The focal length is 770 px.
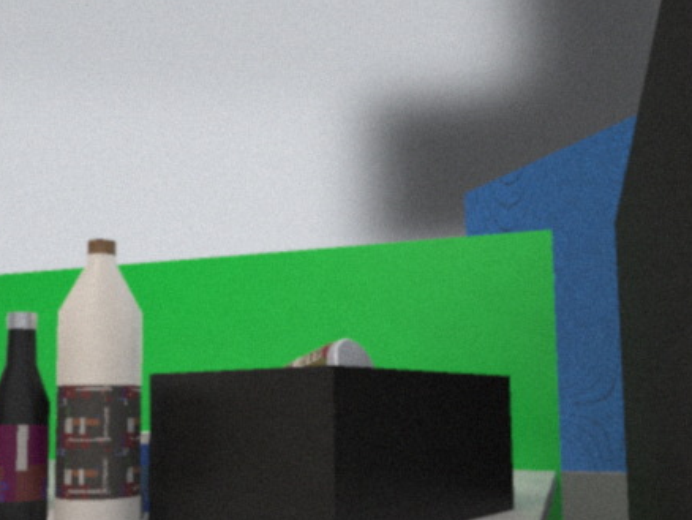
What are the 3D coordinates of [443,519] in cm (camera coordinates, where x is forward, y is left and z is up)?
(83.3, -10.7, -28.3)

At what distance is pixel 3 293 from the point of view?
6.594 ft

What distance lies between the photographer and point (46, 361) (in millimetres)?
1936

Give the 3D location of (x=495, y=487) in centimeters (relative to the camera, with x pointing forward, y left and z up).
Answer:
(94.1, -18.3, -27.8)

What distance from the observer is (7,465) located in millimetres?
728

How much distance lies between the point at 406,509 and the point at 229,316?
3.597 feet

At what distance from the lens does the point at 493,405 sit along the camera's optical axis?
962 millimetres

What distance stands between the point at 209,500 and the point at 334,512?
161 mm

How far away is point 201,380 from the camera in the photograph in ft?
2.64

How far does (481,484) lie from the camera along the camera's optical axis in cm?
91.2

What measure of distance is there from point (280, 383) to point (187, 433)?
142 mm

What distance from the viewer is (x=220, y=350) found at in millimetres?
1805

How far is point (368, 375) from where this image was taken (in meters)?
0.75

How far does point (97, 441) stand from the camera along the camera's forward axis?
29.37 inches

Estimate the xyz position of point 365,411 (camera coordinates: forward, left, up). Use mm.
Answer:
(739, -19, -146)

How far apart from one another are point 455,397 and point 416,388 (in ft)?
0.29
